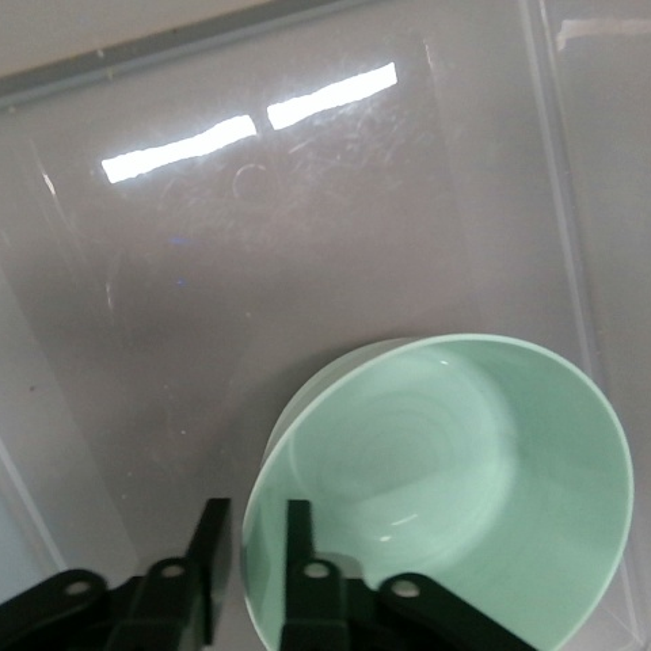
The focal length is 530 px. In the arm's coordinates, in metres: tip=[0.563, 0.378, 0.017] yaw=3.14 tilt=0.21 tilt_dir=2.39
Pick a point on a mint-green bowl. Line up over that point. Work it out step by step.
Mint-green bowl: at (460, 460)
Where the gripper would land: (258, 530)
Gap right in the picture ≈ 0.079 m
Gap up in the picture ≈ 0.005 m
Picture right, in the arm's axes = (cos(yaw), sin(yaw)) = (cos(3.14), sin(3.14)) = (-1.000, 0.002)
Picture up, in the arm's axes = (-sin(yaw), cos(yaw)) = (-0.002, -1.000)
Move = gap right * picture right + gap up * picture up = 0.079 * (-1.000, 0.002) + 0.005 * (-0.002, -1.000) = (-0.079, -0.005) m
Goal = tip + move = (0.563, 0.378) + (-0.079, -0.005) = (0.484, 0.373) m
Length of the move = sqrt((-0.079)^2 + (-0.005)^2) = 0.079 m
Lined up before the move (within 0.02 m)? 0.079 >= 0.02, so no
